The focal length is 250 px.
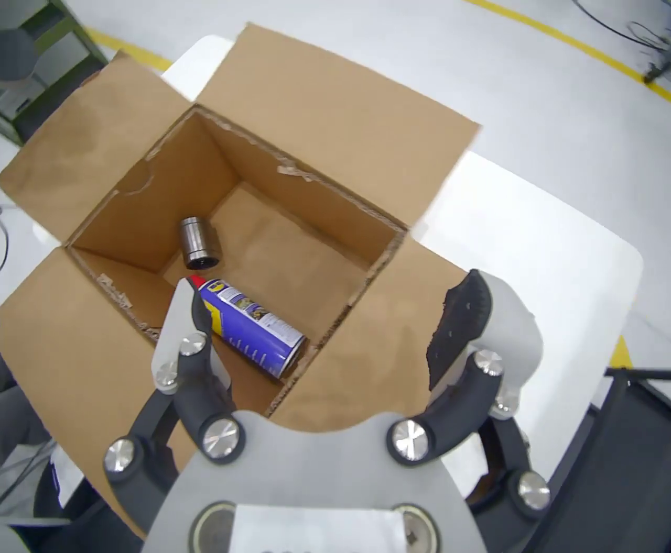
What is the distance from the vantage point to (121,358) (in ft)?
0.747

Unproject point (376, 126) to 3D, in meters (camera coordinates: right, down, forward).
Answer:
(0.054, -0.146, 0.249)

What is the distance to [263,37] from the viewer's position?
28.4cm

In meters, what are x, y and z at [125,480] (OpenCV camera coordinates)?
(-0.051, 0.055, 0.061)

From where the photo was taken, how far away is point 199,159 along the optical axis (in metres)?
0.357

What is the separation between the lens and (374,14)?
150.7cm

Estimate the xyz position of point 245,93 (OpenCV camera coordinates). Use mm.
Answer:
(-91, -206, 284)

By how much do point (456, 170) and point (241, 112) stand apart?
353 millimetres

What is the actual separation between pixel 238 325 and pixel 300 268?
0.420ft

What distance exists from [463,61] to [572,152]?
0.780 m

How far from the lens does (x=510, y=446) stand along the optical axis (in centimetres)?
6.8

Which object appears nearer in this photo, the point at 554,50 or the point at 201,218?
the point at 201,218

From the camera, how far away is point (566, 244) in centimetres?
37.3

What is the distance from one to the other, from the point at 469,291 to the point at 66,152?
0.419 m

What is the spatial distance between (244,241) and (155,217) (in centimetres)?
12.7

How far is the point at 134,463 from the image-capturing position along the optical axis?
0.208ft

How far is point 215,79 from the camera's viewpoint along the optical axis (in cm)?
29.5

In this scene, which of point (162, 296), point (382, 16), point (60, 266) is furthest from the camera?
point (382, 16)

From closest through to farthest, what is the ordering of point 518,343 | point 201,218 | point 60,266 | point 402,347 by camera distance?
point 518,343
point 402,347
point 60,266
point 201,218

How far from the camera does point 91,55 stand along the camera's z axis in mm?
1196

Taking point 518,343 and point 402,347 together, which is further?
point 402,347

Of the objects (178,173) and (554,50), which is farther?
(554,50)

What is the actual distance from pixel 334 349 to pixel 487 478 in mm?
157
